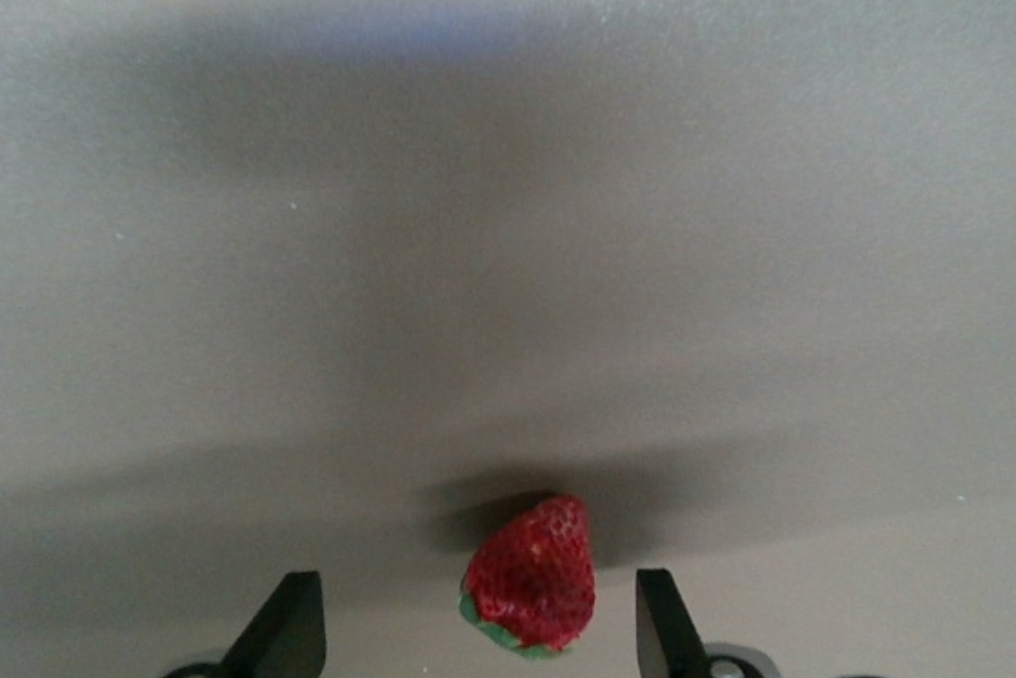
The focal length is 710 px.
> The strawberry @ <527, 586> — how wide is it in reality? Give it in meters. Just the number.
0.032
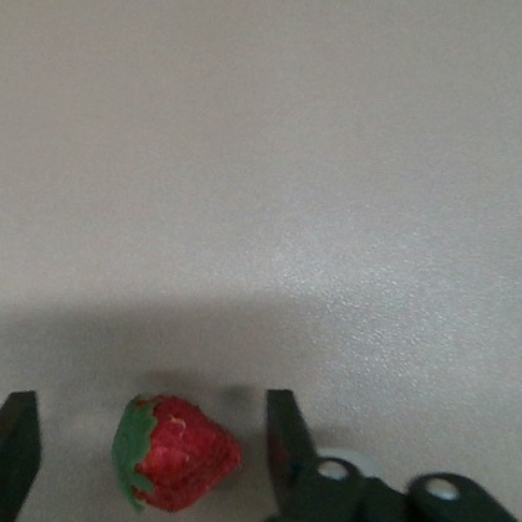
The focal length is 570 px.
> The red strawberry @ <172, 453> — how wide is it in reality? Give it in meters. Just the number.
0.028
